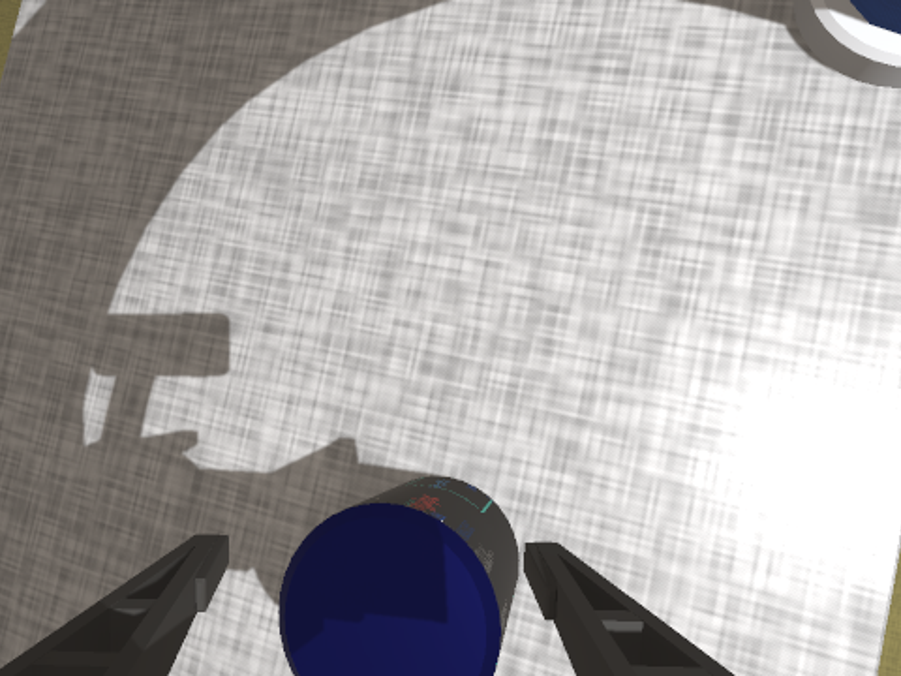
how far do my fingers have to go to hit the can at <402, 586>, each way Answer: right: 8 mm, down: 46 mm, forward: 71 mm
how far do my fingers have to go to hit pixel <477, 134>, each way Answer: right: 49 mm, up: 117 mm, forward: 219 mm
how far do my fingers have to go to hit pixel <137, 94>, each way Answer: left: 144 mm, up: 150 mm, forward: 281 mm
